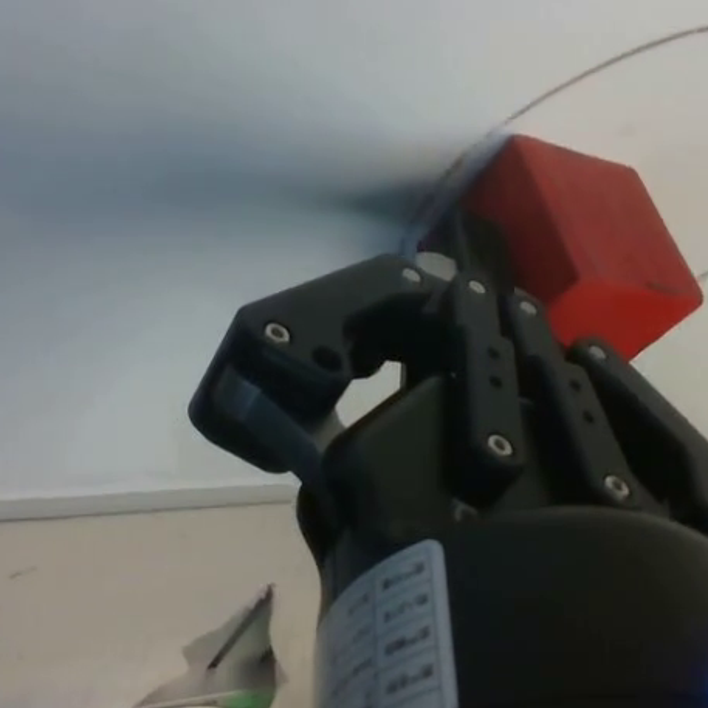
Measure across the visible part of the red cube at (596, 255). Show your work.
Physical span ≈ 6.6 cm
Endpoints: (510, 140), (658, 337)
Apparent span = sqrt((658 - 510)^2 + (337 - 140)^2) = 246 px
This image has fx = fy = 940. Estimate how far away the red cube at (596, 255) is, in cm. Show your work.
Depth = focal length * physical span / apparent span = 940 * 6.6 / 246 = 25.2 cm
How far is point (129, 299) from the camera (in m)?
0.285
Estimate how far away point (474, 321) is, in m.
0.179
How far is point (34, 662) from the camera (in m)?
0.578
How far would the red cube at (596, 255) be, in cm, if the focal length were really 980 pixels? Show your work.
Depth = focal length * physical span / apparent span = 980 * 6.6 / 246 = 26.3 cm
